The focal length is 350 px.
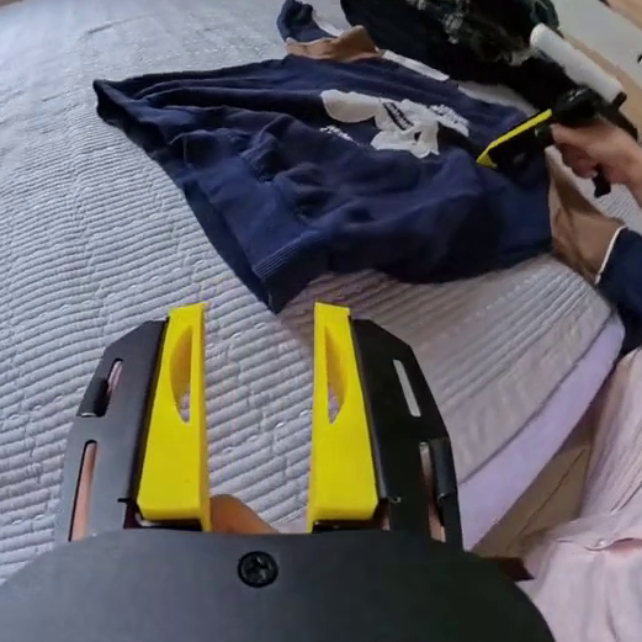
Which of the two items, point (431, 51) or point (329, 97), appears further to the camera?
point (431, 51)

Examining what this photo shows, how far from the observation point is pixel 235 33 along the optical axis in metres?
0.558

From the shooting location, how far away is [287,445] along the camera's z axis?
209mm

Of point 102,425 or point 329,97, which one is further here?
point 329,97

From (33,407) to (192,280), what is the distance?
0.149 m

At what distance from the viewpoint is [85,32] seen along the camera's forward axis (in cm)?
50.2

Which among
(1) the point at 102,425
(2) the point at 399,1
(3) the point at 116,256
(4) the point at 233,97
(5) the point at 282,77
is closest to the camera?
(1) the point at 102,425

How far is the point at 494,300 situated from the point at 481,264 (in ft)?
0.122

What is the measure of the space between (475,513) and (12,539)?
12.24 inches

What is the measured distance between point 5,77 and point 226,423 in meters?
0.770

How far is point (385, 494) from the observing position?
68mm

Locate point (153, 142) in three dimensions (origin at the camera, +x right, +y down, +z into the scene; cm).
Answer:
(-18.1, -19.7, 31.9)

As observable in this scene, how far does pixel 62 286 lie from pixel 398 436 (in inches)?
10.45

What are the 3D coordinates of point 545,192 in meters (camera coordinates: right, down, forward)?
(0.292, -0.154, 0.377)

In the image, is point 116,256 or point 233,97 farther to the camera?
point 233,97

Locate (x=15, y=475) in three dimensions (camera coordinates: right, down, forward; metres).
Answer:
(-0.185, 0.102, 0.150)

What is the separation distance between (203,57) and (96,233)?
1.458 feet

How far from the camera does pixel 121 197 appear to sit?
0.278m

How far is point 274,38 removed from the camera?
22.42 inches

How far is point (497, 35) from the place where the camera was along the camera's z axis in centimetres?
54.2

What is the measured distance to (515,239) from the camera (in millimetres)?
342

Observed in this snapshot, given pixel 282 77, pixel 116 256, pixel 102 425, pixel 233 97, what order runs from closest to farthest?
pixel 102 425
pixel 116 256
pixel 233 97
pixel 282 77

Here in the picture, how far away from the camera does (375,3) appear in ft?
1.928
